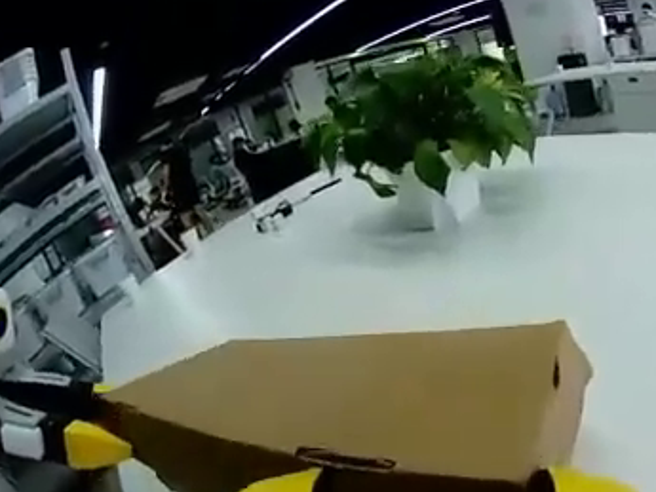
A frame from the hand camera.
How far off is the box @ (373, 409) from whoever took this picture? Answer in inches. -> 5.6 in
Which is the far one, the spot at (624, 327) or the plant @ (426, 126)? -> the plant @ (426, 126)
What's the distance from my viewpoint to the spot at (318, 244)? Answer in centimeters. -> 84.9 cm
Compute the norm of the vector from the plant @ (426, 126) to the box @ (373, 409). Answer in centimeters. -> 48.3 cm
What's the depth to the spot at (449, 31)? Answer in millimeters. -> 5316 mm
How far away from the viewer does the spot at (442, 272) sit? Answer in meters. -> 0.515 m
